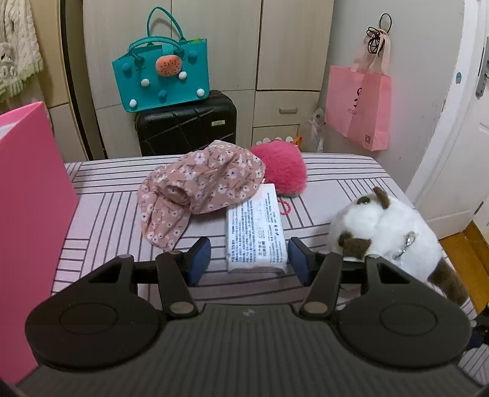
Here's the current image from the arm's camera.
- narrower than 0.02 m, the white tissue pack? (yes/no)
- no
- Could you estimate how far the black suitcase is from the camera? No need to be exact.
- around 0.71 m
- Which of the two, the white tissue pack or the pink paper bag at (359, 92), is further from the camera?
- the pink paper bag
